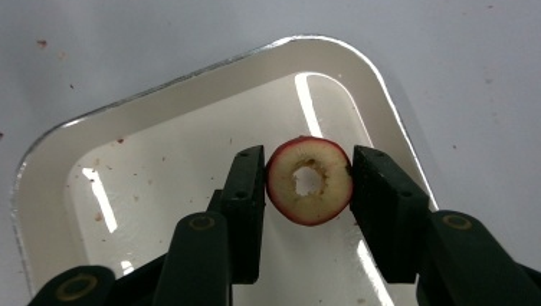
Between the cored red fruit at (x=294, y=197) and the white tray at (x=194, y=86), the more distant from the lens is the white tray.
